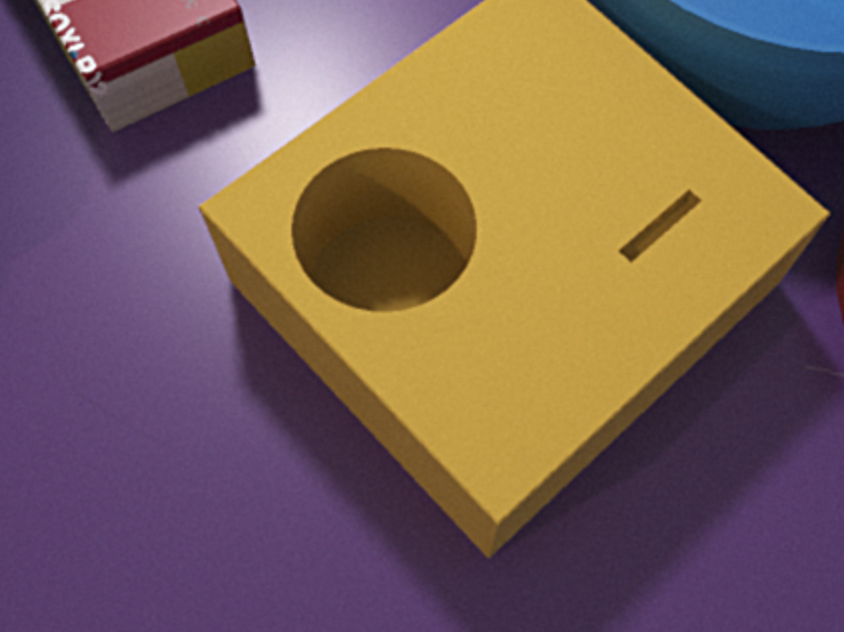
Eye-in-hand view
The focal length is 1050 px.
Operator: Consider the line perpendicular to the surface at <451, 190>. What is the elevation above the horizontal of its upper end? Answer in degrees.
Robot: 1 degree
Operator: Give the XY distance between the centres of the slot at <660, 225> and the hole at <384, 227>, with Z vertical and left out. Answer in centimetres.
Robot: 6.8 cm
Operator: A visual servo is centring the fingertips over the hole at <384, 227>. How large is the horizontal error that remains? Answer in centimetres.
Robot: 12.4 cm
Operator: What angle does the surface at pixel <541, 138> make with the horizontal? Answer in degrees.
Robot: 0 degrees
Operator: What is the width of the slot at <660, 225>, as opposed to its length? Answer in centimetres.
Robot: 0.5 cm
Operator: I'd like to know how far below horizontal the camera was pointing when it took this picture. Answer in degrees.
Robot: 67 degrees
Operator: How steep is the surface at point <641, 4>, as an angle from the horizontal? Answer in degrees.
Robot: 88 degrees
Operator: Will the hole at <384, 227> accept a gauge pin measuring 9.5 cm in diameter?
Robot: no
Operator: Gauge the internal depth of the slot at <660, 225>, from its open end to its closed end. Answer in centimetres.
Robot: 0.5 cm
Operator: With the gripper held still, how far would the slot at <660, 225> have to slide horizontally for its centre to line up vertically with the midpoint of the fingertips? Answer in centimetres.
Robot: 12.5 cm
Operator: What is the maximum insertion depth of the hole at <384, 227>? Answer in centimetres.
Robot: 3.7 cm
